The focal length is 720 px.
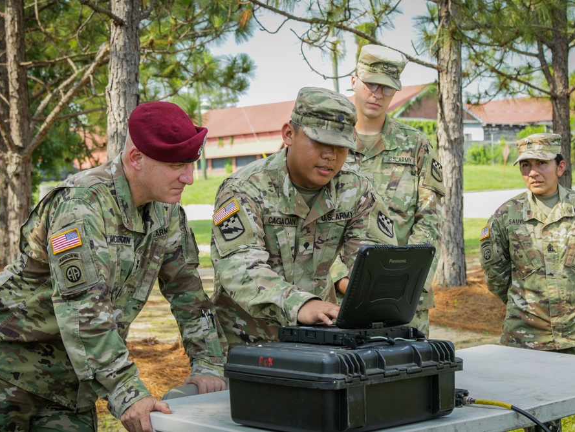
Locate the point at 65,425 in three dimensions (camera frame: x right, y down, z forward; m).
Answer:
(-0.82, 0.77, 2.66)

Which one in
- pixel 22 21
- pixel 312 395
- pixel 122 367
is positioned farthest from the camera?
pixel 22 21

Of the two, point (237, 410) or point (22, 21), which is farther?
point (22, 21)

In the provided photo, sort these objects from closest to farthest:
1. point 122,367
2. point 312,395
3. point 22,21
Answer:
point 312,395 < point 122,367 < point 22,21

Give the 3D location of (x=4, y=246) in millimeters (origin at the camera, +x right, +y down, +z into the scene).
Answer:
(-3938, 424, 10084)

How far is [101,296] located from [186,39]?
761cm

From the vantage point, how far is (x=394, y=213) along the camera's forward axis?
3983 mm

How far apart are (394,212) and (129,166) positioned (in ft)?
6.00

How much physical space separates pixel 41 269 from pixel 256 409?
976mm

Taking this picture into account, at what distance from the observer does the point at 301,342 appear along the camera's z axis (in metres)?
2.17

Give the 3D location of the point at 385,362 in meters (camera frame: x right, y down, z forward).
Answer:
(0.28, 0.41, 2.02)

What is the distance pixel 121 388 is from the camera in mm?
2296

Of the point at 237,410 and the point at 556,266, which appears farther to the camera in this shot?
the point at 556,266

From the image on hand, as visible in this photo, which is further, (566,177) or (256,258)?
(566,177)

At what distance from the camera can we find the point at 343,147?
2.73m

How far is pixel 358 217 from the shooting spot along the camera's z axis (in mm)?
3075

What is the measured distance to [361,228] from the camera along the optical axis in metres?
3.06

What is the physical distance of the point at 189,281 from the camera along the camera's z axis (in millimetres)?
2871

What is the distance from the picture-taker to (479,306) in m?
8.89

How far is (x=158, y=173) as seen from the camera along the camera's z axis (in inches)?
98.8

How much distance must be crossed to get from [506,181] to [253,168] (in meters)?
26.5

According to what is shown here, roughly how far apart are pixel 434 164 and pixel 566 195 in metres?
1.02

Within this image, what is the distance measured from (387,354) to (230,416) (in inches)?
21.5
